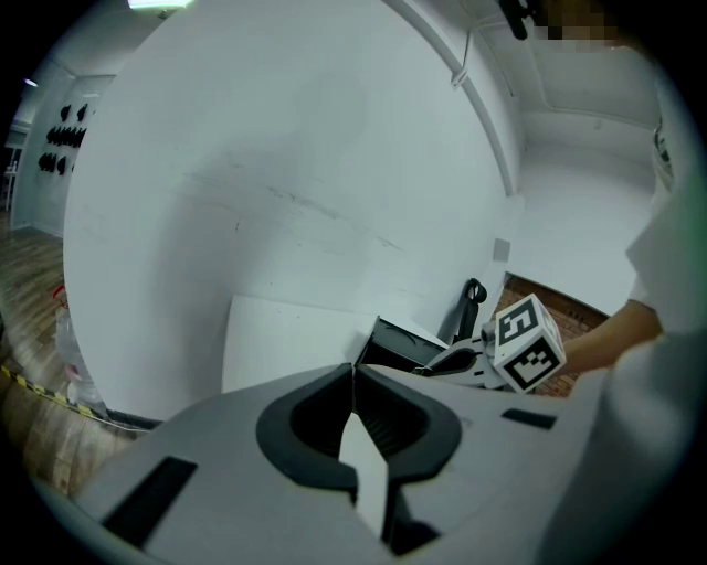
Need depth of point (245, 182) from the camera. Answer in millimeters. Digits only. 313
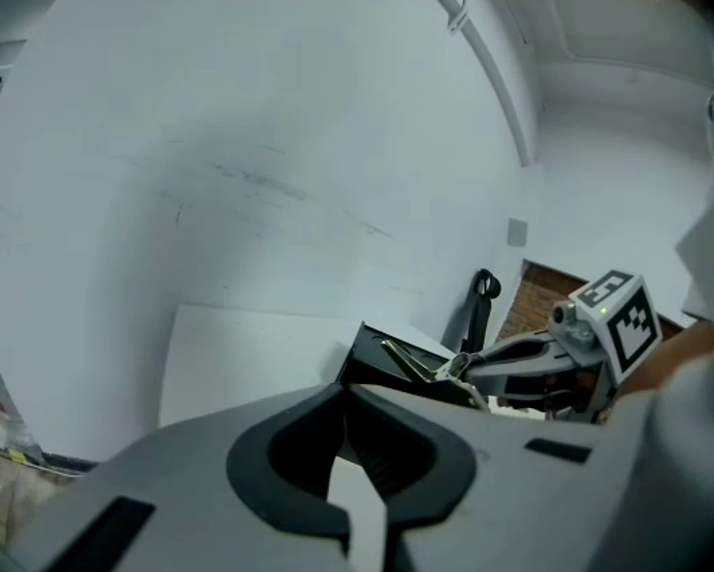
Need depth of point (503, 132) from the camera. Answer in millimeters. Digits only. 910
